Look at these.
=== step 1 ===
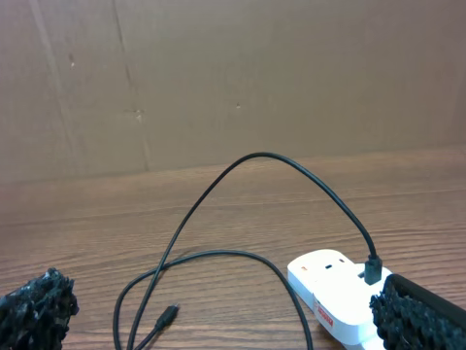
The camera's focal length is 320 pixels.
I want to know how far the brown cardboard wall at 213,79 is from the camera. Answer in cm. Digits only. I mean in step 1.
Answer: 57.7
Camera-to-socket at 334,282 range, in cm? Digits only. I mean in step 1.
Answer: 26.6
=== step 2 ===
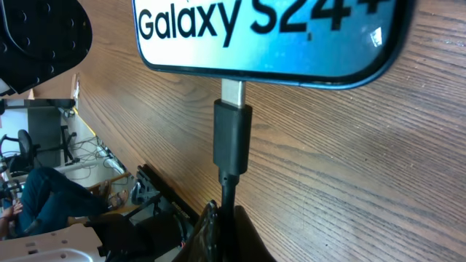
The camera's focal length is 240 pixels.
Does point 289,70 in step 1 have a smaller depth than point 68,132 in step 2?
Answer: yes
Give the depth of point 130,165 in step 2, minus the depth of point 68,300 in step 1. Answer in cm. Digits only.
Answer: 45.9
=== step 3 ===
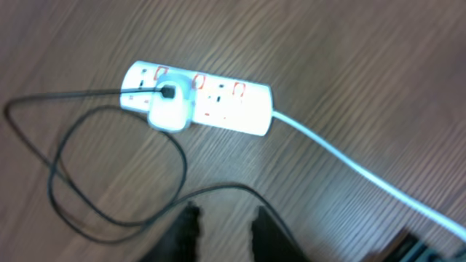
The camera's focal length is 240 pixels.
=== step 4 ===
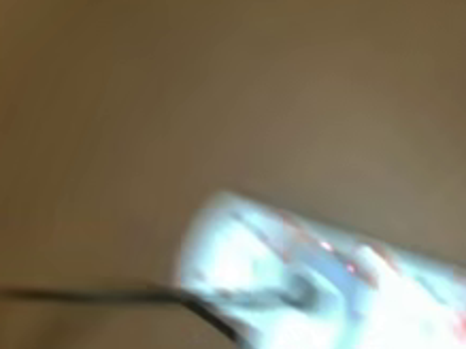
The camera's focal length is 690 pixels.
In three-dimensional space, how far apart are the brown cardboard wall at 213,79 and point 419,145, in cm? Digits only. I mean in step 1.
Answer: 43.0
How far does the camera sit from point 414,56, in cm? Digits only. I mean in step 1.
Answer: 56.0
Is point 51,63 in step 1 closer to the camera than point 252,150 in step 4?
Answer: no
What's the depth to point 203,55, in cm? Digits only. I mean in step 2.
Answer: 6.1
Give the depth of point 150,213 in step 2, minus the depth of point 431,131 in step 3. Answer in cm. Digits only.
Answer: 13.8
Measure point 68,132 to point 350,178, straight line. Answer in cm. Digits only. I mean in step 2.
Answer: 437.5
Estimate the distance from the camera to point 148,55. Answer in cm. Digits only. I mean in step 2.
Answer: 7.7
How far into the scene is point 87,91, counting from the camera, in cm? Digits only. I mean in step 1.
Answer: 58.6
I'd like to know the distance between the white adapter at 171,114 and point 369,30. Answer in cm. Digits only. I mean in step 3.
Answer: 27.8
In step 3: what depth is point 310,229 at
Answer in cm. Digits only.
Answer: 32.6
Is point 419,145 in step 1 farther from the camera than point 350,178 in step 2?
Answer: yes
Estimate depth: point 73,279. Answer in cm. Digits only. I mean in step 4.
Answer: 46.9
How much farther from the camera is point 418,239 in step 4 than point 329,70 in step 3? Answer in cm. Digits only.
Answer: 8.2
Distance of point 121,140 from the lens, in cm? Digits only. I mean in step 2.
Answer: 56.5
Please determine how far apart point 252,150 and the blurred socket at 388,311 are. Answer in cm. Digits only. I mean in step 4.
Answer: 13.4
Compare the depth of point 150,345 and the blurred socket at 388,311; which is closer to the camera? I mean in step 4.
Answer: blurred socket at 388,311
